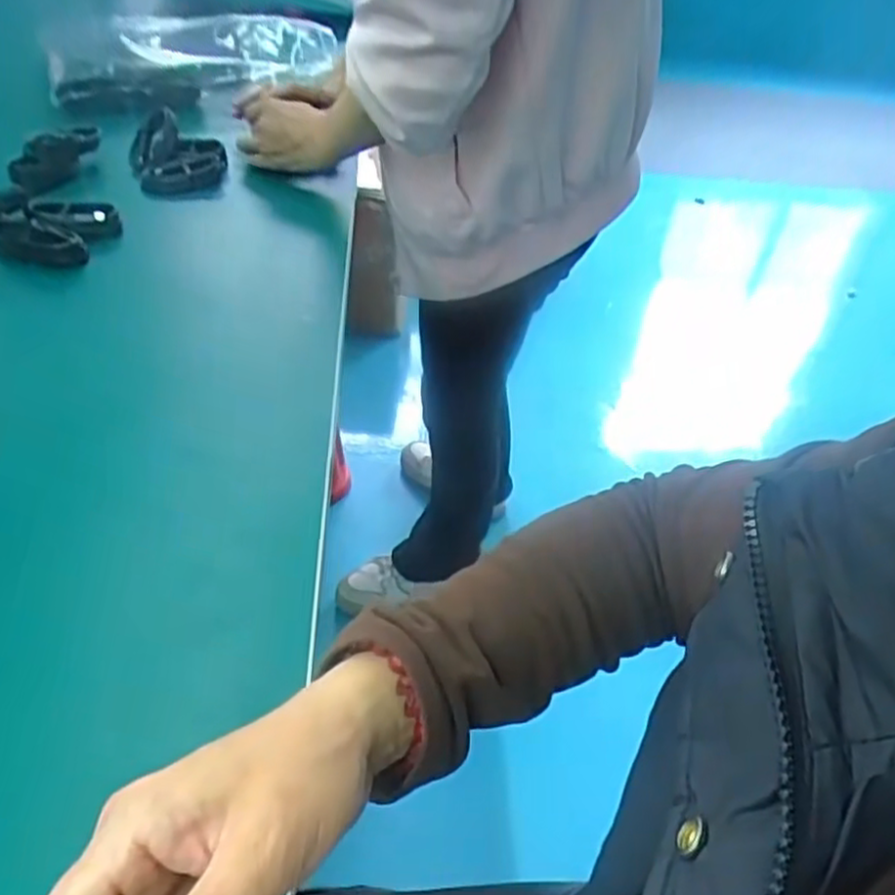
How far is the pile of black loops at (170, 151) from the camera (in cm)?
70.2
